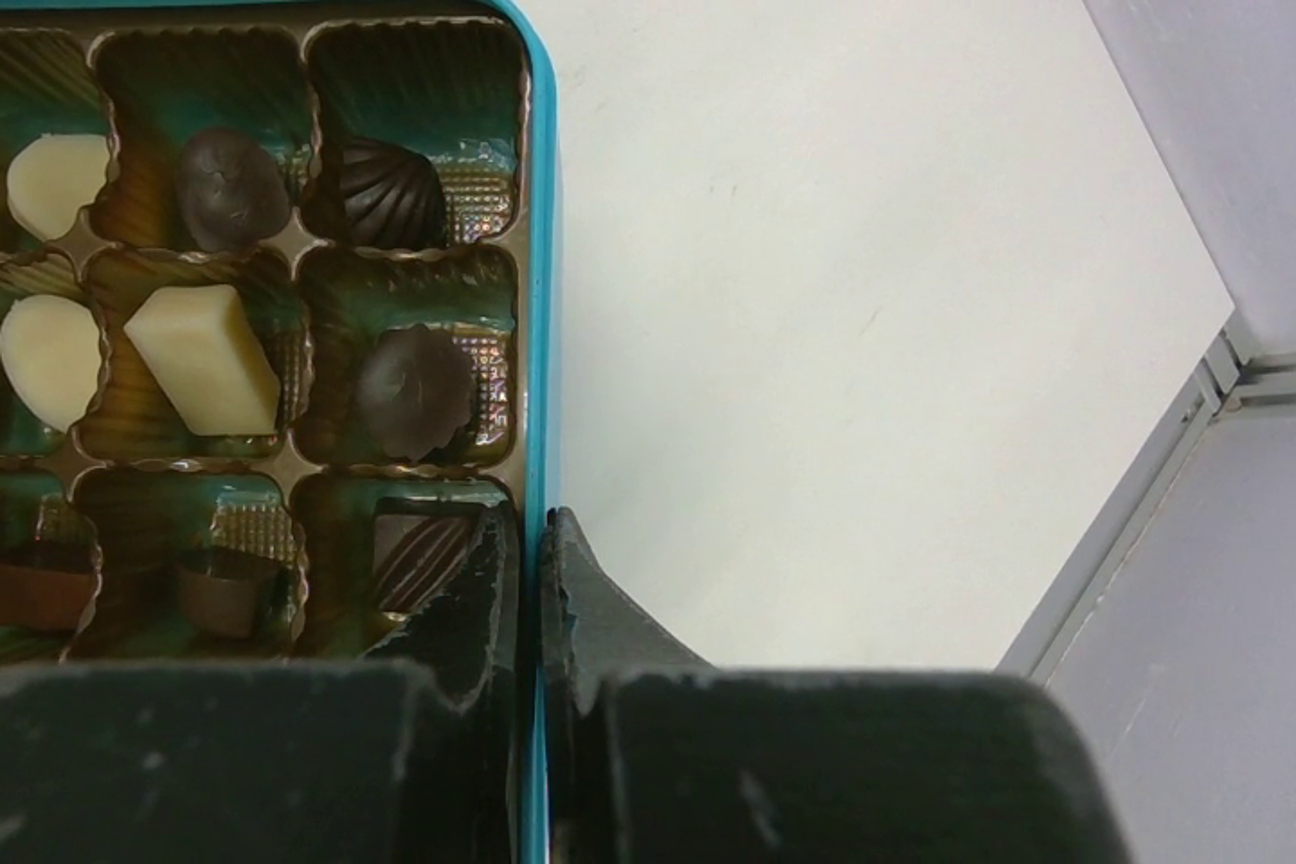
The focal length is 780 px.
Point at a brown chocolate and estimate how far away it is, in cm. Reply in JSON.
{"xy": [38, 584], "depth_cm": 17.4}
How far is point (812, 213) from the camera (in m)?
0.34
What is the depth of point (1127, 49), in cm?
44.3
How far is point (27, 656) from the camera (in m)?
0.17
